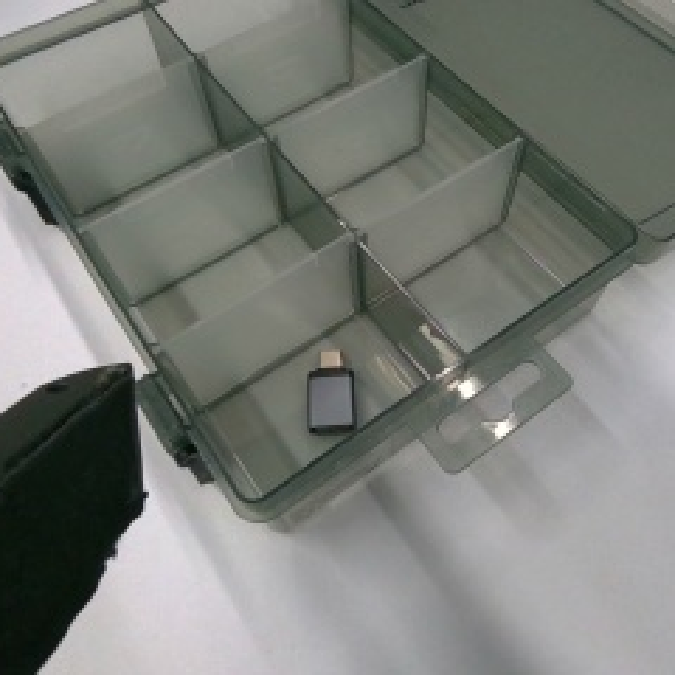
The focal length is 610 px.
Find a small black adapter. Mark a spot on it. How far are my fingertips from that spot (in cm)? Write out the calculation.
Where the fingertips would meet: at (424, 373), depth ~ 11.2 cm
Small black adapter: at (333, 403), depth ~ 18.4 cm
Ahead = object depth - fingertip depth = 18.4 - 11.2 = 7.2 cm
Right of the fingertips ~ -2.2 cm
Down from the fingertips ~ 1.3 cm
Straight-line distance = sqrt(ahead**2 + right**2 + down**2) = sqrt(7.2**2 + (-2.2)**2 + 1.3**2) = 7.6 cm
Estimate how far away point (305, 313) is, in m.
0.19
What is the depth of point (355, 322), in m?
0.20
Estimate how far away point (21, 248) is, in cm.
22.4
